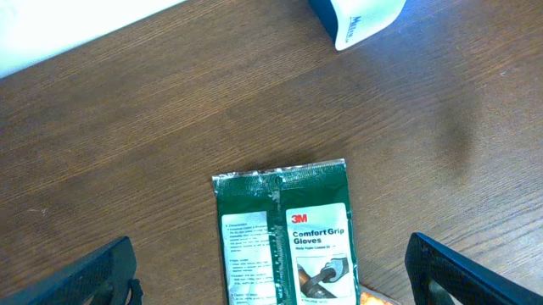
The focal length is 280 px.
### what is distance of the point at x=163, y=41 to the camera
That's 33.4cm.

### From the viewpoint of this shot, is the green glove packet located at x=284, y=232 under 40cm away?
yes

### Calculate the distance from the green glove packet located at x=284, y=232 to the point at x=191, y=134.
Somewhere around 15.2cm.

